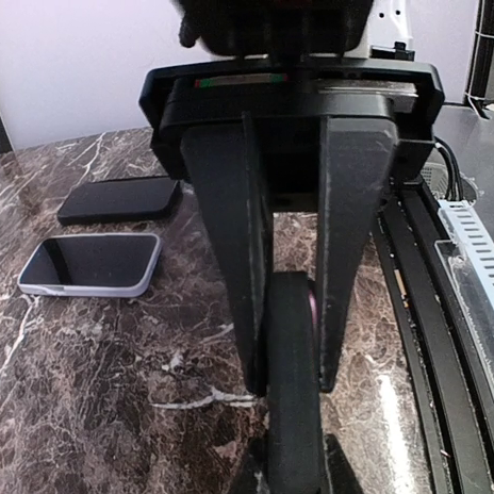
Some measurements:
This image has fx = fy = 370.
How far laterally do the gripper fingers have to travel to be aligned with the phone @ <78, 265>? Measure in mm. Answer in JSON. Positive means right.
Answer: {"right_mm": -205}
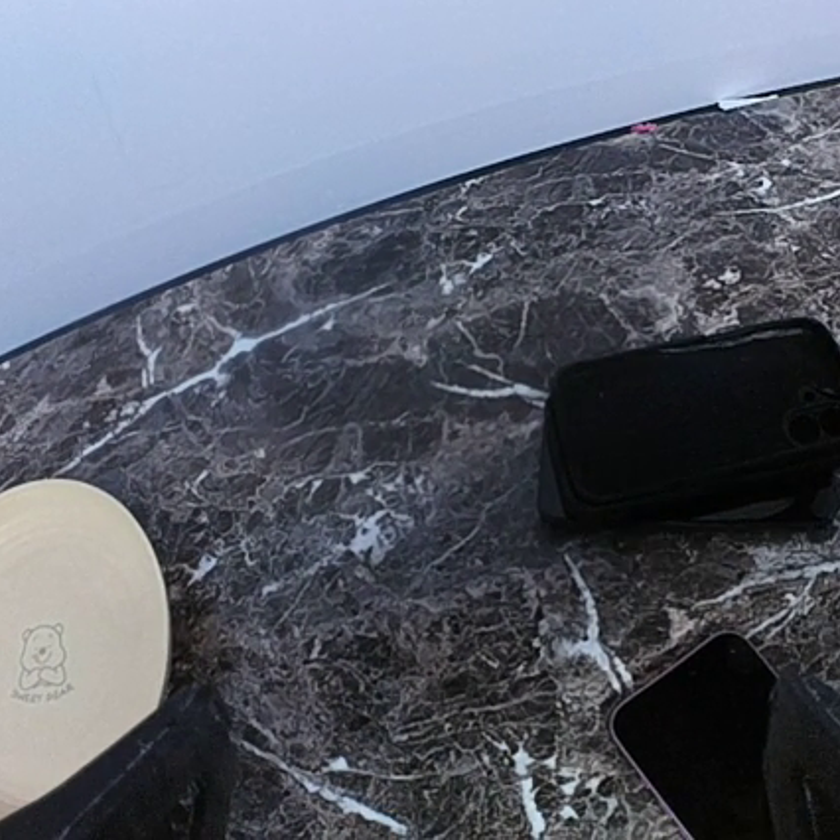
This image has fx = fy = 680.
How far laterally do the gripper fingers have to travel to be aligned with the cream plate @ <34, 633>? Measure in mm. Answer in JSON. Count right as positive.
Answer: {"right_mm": -247}
